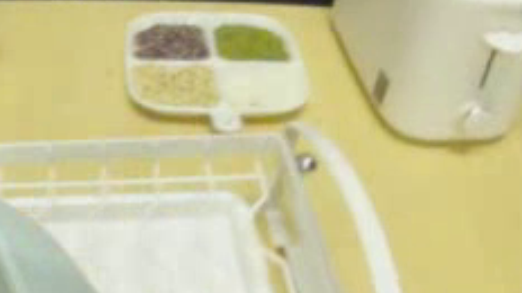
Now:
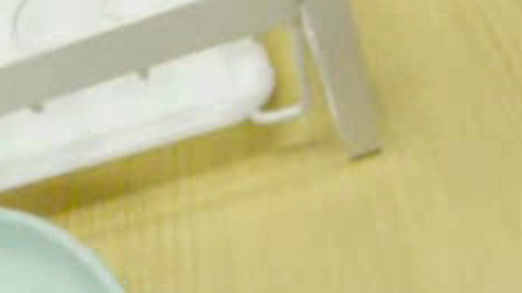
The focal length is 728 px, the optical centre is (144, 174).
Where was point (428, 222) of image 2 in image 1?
out of view
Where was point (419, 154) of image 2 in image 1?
out of view
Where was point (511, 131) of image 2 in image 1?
out of view
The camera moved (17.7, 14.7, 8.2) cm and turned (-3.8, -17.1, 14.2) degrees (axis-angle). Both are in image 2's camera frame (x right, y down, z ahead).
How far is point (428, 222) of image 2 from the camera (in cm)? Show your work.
Same point in image 1: out of view, so can't triangulate
Depth by eye ≈ 20.3 cm
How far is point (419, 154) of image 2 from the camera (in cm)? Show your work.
Same point in image 1: out of view, so can't triangulate
Depth by eye ≈ 22.2 cm
